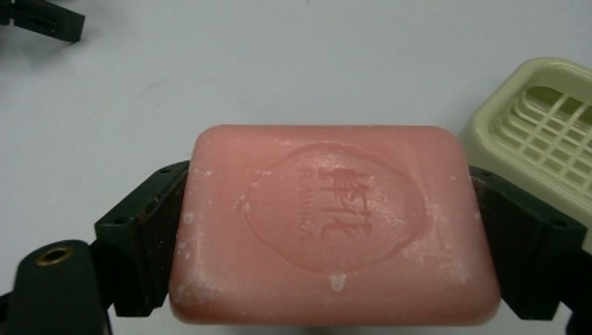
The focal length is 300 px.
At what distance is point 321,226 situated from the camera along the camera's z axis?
7.1cm

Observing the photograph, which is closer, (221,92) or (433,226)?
(433,226)

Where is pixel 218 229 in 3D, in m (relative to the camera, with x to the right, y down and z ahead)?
(-0.018, 0.015, 0.071)

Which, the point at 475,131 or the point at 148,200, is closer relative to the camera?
the point at 148,200

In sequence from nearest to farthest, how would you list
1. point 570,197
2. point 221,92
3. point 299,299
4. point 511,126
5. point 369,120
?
point 299,299, point 570,197, point 511,126, point 369,120, point 221,92

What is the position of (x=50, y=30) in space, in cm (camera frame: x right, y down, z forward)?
(-18.6, -10.4, 22.9)

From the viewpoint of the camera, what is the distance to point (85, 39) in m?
0.249

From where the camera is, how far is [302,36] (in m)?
0.234

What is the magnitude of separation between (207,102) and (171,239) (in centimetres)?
14.2

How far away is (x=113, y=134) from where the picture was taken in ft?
0.630

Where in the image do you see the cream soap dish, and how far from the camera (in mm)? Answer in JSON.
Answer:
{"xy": [536, 140], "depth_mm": 153}

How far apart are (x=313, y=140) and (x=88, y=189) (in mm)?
153

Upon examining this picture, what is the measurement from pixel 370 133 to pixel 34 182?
0.647 feet

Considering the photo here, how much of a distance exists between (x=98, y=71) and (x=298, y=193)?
22.6cm

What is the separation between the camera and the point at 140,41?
245mm

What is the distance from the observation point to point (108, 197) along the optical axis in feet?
0.551

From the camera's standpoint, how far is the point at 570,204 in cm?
11.9

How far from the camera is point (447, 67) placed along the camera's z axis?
0.686 ft
